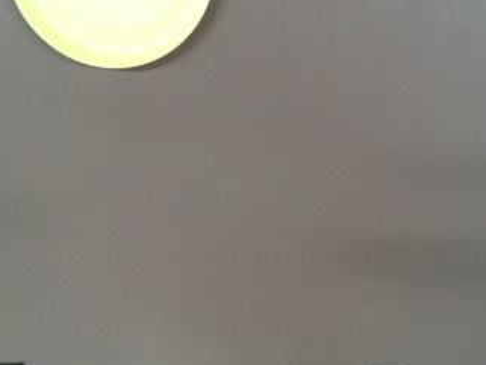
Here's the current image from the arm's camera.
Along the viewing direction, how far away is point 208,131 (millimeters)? 559
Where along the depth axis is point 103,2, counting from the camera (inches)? 20.7
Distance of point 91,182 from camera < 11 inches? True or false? false
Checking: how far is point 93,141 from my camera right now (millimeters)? 565
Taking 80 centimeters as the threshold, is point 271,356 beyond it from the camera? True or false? false
